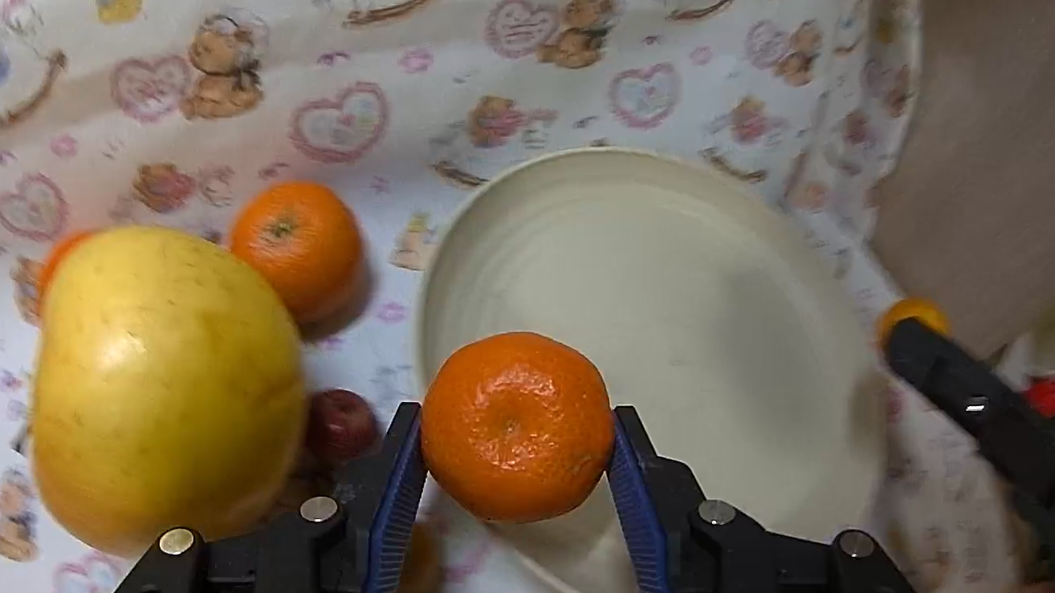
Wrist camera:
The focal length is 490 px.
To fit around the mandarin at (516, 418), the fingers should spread 4.2 cm.
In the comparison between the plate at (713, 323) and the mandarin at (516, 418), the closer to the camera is the mandarin.
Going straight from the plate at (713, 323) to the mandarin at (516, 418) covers 12.7 cm.
